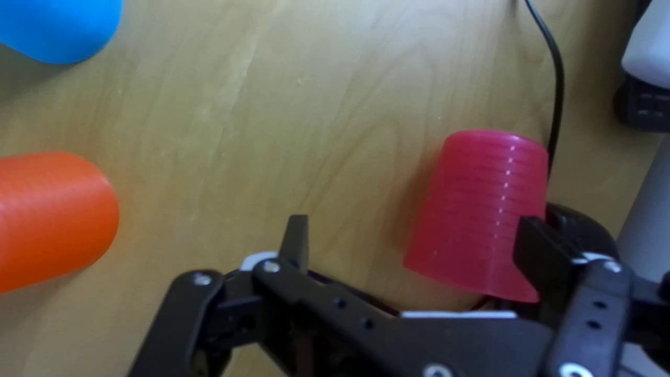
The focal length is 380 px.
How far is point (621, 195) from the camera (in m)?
0.271
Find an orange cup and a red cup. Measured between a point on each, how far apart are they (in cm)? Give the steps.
Orange cup: at (59, 206), depth ~ 19.3 cm
Red cup: at (487, 189), depth ~ 19.1 cm
Offset across the image ~ 21.4 cm
Depth offset = 19.3 - 19.1 = 0.2 cm
Distance = sqrt(offset across the image**2 + depth offset**2) = sqrt(21.4**2 + 0.2**2) = 21.4 cm
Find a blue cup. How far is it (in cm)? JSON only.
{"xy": [56, 30], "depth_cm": 20.0}
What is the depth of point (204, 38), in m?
0.237
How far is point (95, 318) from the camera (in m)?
0.247
